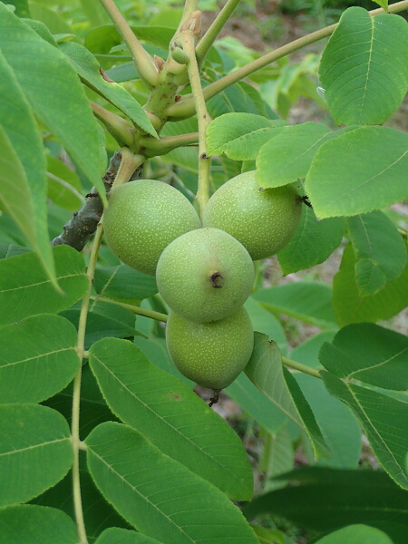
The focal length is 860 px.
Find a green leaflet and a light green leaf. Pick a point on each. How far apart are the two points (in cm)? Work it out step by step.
Green leaflet: at (170, 416), depth ~ 35.4 cm
Light green leaf: at (160, 491), depth ~ 32.5 cm
Difference across the image ~ 2.4 cm
Depth difference = 35.4 - 32.5 = 2.9 cm
Straight-line distance = sqrt(difference across the image**2 + depth difference**2) = sqrt(2.4**2 + 2.9**2) = 3.8 cm
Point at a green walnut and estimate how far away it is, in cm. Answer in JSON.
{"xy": [205, 275], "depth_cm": 33.9}
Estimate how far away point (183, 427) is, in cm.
35.4
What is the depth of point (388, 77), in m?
0.392
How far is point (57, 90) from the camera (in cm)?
31.3
